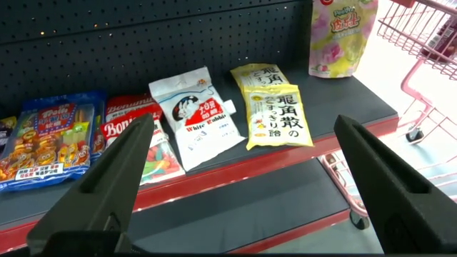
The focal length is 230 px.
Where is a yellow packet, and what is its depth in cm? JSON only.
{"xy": [276, 120], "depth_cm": 50.1}
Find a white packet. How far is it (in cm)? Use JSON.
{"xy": [184, 93], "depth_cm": 51.8}
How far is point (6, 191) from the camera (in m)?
0.407
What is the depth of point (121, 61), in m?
0.544
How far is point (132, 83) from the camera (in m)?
0.589
